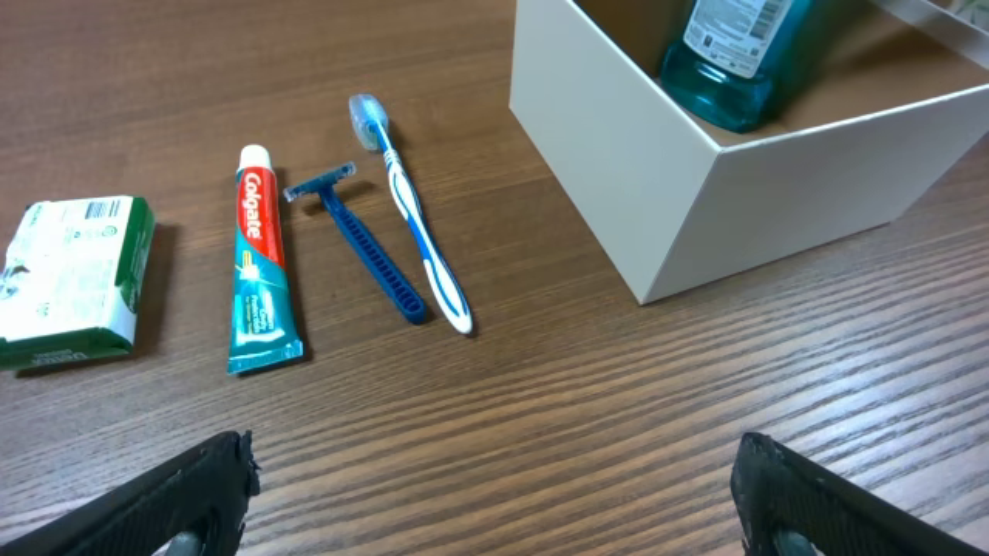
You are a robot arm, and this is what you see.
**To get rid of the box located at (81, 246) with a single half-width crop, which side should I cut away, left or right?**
left

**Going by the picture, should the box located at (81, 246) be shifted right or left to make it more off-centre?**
left

